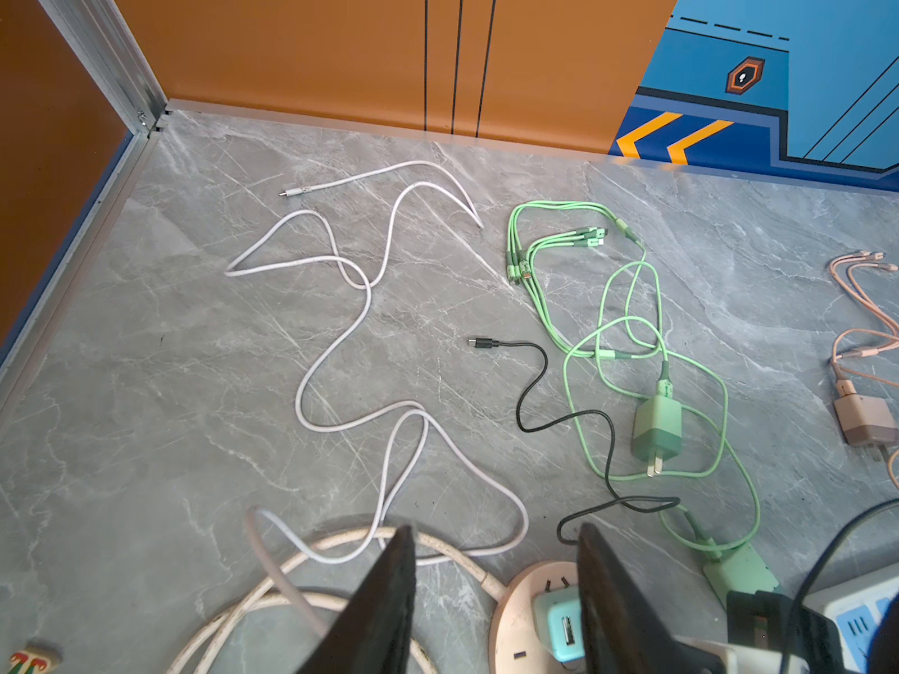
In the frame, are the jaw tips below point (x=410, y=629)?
no
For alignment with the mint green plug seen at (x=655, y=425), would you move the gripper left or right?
right
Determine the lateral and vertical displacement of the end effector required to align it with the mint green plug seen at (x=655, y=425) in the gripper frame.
right 133 millimeters, down 125 millimeters
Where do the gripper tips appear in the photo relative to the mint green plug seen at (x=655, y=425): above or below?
below
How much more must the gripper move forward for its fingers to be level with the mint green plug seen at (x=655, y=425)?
191 millimeters
